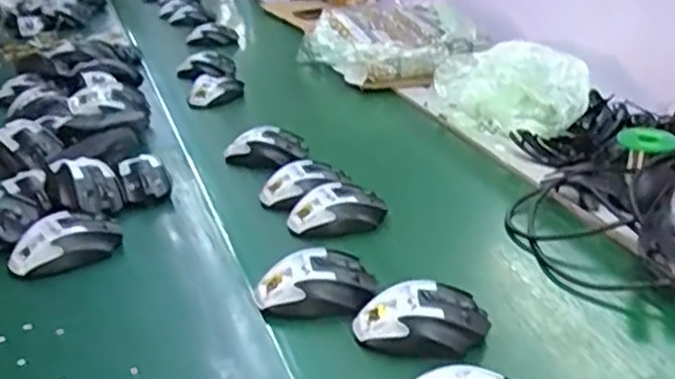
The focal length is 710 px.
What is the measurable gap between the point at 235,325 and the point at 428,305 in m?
0.178

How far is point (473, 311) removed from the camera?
2.091 ft

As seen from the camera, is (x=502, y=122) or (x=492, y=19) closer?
(x=502, y=122)

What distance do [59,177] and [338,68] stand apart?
2.088ft

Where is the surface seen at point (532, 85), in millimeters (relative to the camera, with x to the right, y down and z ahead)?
(275, -146, 1006)

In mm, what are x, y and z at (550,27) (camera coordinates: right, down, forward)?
(380, -290, 1271)

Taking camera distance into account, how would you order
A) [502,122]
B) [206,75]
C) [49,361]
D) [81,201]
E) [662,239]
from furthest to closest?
[206,75] → [502,122] → [81,201] → [662,239] → [49,361]

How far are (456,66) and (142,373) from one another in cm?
77.4

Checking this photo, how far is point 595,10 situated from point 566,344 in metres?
0.737

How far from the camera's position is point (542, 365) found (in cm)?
60.1

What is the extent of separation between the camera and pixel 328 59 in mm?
1370

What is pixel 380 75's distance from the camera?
1281 mm

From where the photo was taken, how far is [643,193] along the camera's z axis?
31.53 inches

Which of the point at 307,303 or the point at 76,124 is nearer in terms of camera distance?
the point at 307,303

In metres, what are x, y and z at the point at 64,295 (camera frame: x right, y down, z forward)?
(-0.271, 0.105, 0.705)

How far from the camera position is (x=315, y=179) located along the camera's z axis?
86.2cm

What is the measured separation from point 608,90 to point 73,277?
0.819 metres

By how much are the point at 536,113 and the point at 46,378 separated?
75.2cm

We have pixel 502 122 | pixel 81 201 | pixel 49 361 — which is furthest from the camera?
pixel 502 122

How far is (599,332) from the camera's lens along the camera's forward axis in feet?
2.090

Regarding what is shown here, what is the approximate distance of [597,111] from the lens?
3.389 feet

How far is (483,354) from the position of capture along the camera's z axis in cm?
62.8

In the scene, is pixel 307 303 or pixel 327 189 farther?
pixel 327 189
